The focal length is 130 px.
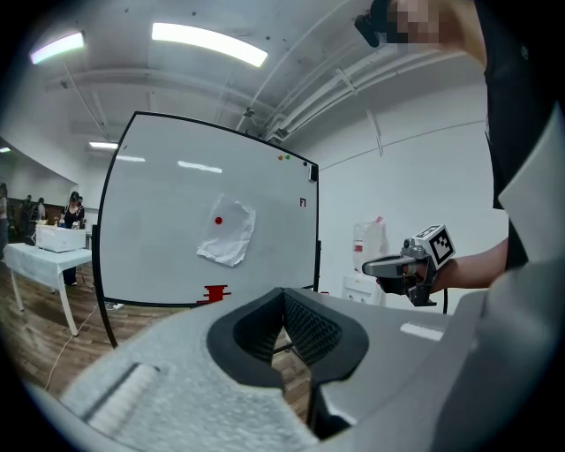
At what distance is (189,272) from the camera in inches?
19.45

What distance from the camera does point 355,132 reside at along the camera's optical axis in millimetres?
1408

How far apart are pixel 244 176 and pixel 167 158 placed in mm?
383

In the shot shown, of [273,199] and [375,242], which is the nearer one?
[273,199]

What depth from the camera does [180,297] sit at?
45.9 centimetres

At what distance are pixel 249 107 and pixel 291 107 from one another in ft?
2.332

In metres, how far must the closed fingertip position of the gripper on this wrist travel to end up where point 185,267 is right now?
0.584

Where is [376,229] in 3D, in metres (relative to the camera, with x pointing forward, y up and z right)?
(1.038, -0.039, 0.832)

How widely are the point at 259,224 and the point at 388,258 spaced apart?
570 millimetres

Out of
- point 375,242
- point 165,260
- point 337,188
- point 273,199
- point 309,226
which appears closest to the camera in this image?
point 165,260

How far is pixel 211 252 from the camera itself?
537mm

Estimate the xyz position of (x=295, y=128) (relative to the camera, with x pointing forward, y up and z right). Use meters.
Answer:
(1.777, 1.475, 0.196)

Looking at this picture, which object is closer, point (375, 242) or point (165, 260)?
point (165, 260)

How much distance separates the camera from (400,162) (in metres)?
0.999

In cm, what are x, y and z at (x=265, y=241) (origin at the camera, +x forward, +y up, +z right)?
(70.0, -8.9, -9.1)

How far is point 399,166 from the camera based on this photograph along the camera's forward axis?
1008 millimetres

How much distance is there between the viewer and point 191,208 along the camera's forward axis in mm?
516

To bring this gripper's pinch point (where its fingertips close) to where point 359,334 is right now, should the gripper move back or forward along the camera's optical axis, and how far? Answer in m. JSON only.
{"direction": "back", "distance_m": 0.068}

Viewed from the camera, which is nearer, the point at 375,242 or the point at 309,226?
the point at 309,226

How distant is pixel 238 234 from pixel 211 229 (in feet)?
0.422

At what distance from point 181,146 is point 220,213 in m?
0.380

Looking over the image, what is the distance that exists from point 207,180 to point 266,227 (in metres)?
0.373

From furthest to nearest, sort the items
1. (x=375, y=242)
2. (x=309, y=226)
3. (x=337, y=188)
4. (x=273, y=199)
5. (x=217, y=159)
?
(x=337, y=188)
(x=375, y=242)
(x=309, y=226)
(x=273, y=199)
(x=217, y=159)

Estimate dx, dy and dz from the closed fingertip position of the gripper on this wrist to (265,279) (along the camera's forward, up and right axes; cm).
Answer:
(57.5, -24.2, -10.1)

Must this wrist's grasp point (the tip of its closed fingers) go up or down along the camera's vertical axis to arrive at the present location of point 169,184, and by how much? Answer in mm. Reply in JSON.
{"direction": "up", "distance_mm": 227}

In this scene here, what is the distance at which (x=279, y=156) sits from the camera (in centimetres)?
78.4

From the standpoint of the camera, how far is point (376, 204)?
120.8cm
